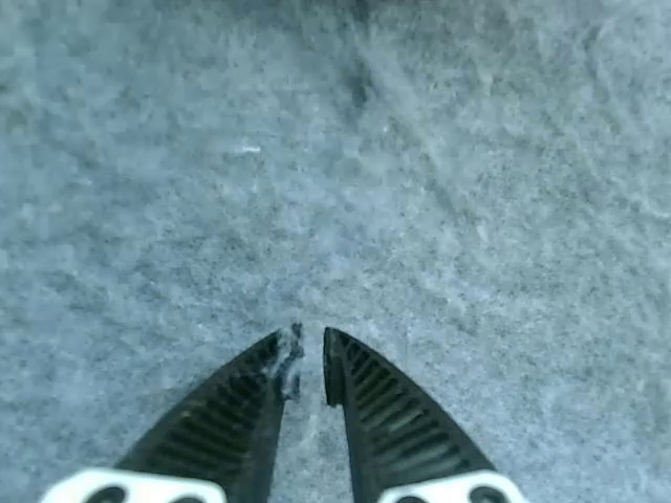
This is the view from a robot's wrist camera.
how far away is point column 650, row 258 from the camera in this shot 5.9 in
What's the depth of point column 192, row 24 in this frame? 5.2 in
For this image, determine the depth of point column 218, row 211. 5.1 in
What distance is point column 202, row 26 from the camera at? 5.3 in
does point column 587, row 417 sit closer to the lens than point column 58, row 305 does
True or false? false
